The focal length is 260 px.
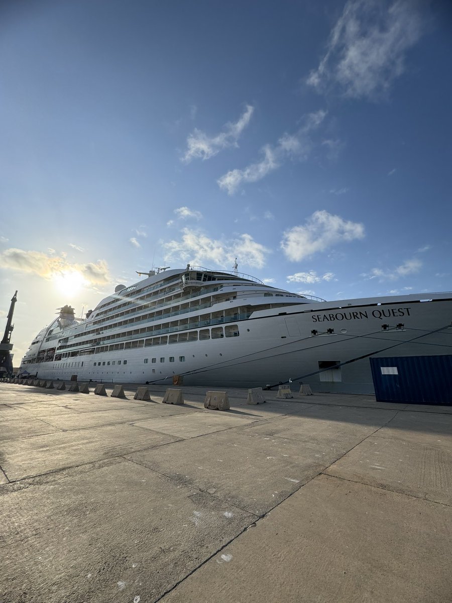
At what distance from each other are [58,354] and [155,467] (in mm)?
60091

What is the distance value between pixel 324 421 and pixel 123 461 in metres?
5.52

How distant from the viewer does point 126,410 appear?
950cm

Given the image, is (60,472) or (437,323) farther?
(437,323)

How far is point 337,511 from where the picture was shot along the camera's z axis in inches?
106

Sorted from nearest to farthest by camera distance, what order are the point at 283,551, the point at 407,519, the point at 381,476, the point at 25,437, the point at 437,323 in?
the point at 283,551 < the point at 407,519 < the point at 381,476 < the point at 25,437 < the point at 437,323

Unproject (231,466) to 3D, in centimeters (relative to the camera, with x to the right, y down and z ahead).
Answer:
(8, 250, 392)

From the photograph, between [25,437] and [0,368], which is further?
[0,368]

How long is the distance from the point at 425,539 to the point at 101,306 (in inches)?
1957

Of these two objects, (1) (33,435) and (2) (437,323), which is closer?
(1) (33,435)

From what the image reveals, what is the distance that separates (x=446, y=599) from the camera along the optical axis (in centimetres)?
167

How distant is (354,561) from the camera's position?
198cm

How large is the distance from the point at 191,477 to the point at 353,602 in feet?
7.54

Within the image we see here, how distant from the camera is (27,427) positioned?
6.69m

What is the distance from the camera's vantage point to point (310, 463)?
4055 millimetres

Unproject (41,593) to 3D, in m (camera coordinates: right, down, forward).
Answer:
(-1.20, 1.90, 1.68)

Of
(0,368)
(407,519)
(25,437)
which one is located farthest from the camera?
(0,368)

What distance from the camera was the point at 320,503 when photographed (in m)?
2.83

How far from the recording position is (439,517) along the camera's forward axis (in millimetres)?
2600

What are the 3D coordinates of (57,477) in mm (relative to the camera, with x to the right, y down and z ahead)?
(-2285, 2380, 3490)

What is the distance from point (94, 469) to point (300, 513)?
9.61 feet

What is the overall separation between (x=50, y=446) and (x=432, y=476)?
6363 mm

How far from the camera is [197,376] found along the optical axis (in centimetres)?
2206
